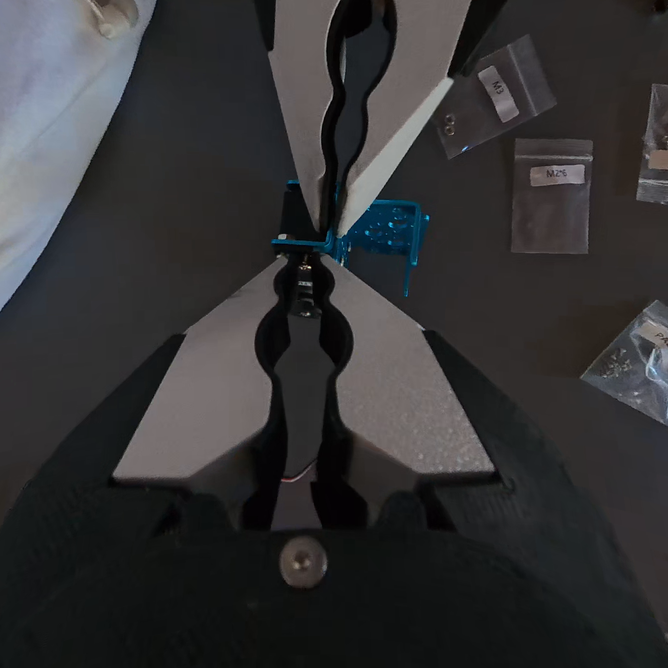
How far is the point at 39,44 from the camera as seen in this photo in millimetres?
140

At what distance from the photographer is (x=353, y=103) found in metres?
0.198

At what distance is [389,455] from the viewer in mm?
71

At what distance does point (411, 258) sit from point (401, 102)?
7.0cm

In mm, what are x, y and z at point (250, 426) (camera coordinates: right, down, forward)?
(-16, 16, 74)

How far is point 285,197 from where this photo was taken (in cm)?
15.5

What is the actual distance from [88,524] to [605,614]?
71 mm

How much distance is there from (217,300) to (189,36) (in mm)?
141

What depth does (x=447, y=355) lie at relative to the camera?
9.1 centimetres

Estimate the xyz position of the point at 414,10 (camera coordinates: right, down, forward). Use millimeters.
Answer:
(24, -97, 107)

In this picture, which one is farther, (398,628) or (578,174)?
(578,174)

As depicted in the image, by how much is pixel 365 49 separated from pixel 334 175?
4.34 inches

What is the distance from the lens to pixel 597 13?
200mm

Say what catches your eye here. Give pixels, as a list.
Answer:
- small black servo [304, 293]

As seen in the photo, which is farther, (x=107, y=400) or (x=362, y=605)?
(x=107, y=400)

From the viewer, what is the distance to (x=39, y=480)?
0.210 ft

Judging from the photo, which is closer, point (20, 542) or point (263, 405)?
point (20, 542)

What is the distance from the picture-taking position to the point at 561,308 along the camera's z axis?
0.222m
